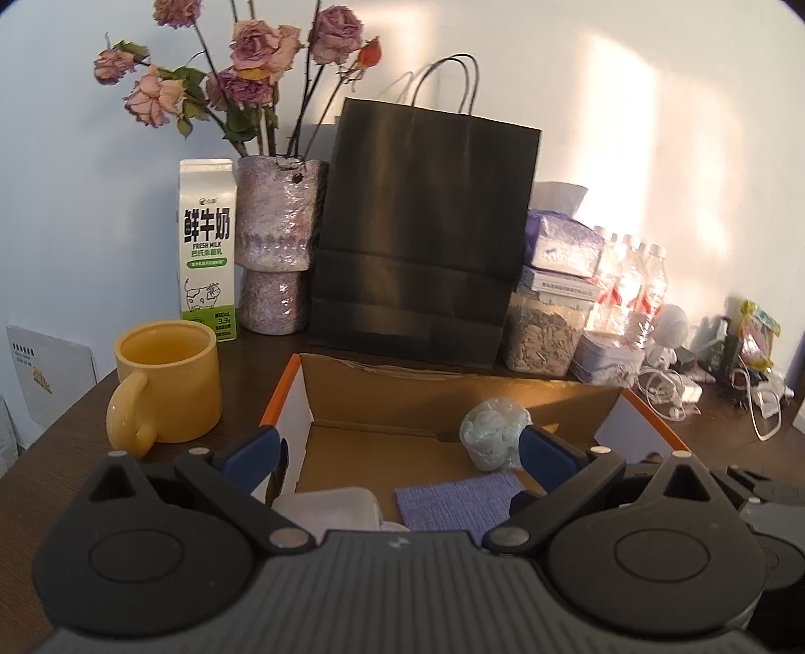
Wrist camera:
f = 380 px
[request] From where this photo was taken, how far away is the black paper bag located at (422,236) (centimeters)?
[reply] 46 cm
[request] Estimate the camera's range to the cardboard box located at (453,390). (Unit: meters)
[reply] 0.33 m
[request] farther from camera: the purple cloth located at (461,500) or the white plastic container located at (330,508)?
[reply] the purple cloth
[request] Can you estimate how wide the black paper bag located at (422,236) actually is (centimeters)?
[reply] 26 cm
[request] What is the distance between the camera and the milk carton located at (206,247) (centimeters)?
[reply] 40 cm
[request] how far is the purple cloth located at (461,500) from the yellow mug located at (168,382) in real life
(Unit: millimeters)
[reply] 237 mm
